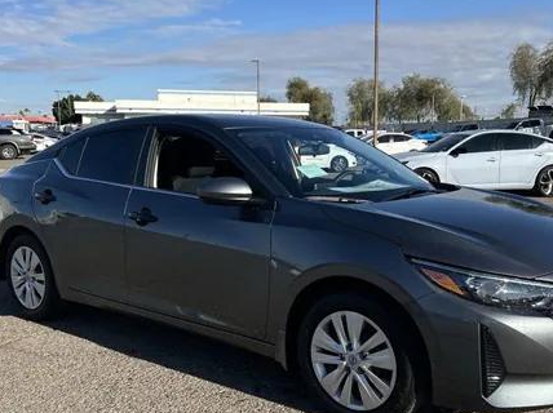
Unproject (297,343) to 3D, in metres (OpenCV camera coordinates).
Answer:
(0.12, 0.76, 3.65)

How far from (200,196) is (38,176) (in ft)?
7.08

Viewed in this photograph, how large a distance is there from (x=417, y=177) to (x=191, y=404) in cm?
223

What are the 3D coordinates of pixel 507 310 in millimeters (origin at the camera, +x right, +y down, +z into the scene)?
(1052, 474, 2997)

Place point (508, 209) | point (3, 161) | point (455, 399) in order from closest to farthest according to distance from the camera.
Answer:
1. point (455, 399)
2. point (508, 209)
3. point (3, 161)

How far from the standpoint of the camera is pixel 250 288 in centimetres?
378

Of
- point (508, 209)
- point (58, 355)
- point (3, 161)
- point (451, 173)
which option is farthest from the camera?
point (3, 161)

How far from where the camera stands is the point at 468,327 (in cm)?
301

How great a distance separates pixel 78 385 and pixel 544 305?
2777mm

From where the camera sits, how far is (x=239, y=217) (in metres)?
3.87

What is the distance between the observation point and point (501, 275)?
306cm

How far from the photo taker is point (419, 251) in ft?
10.5

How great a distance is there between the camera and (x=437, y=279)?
312 centimetres

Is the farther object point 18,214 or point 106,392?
point 18,214

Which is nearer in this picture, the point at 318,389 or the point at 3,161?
the point at 318,389

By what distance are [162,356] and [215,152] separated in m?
1.45

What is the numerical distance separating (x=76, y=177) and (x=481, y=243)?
3.15m

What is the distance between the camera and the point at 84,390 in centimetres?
406

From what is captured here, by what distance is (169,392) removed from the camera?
3.98 m

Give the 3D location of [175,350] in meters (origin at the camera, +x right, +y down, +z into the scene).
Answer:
(-0.71, 1.02, 4.72)

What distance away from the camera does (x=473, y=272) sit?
308 centimetres

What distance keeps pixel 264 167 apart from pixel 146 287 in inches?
45.6

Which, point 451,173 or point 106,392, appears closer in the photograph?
point 106,392
